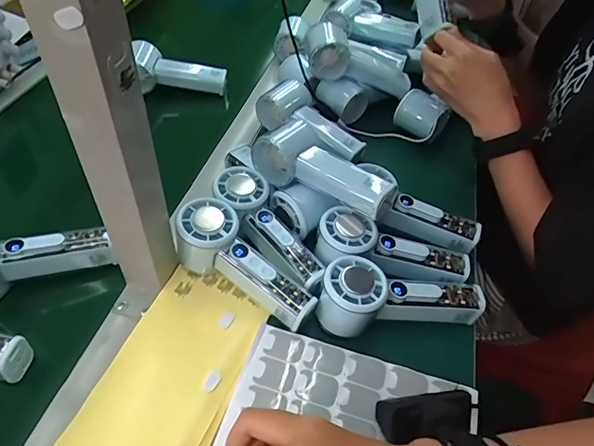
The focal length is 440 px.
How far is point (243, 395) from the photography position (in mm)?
365

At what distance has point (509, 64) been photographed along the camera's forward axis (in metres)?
0.758

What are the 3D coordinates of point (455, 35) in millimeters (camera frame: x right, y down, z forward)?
(185, -217, 517)

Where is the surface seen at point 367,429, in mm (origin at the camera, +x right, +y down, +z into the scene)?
(56, 165, 355)

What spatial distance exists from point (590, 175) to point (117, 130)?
0.429 m

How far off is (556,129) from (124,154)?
1.665 ft

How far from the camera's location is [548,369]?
2.431ft

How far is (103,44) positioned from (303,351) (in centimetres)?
28.2

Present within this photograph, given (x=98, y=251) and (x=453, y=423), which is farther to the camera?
(x=98, y=251)

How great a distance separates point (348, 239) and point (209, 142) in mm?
382

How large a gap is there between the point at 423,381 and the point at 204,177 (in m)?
0.375

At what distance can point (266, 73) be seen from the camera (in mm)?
735

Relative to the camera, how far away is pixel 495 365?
761 mm

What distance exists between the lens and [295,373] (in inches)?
14.98

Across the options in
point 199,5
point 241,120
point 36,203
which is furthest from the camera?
point 199,5

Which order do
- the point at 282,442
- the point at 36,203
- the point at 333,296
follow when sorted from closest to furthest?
the point at 282,442 → the point at 333,296 → the point at 36,203

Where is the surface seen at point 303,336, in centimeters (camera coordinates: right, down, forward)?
(0.6, 10.3, 40.3)

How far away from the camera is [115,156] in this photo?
1.021 ft

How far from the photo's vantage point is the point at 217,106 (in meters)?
0.677

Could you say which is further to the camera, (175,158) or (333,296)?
(175,158)

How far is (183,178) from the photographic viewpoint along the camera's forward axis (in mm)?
766

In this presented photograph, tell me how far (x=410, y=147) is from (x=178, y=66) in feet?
1.151
